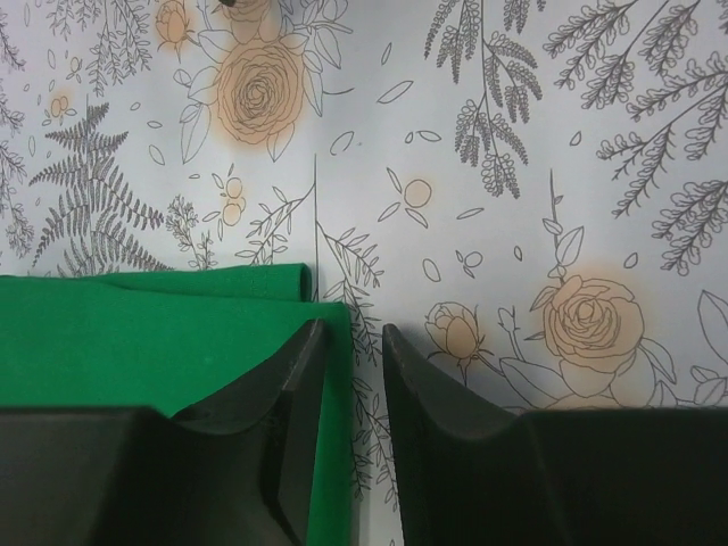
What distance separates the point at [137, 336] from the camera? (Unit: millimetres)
174 millimetres.
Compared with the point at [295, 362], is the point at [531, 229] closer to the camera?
No.
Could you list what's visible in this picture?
I can see a folded piece of green fabric, a pale surface printed with flowers and leaves, and two dark gripper jaws.
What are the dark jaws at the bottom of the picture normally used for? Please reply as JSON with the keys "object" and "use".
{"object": "gripper jaws", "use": "grasping and holding things"}
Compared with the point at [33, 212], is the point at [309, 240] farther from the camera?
No.
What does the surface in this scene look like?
It's a pale, whitish surface decorated with dark line drawings of leaves and ferns and some orange-tinted flowers.
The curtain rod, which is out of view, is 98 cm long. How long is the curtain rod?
The curtain rod is 98 cm long.
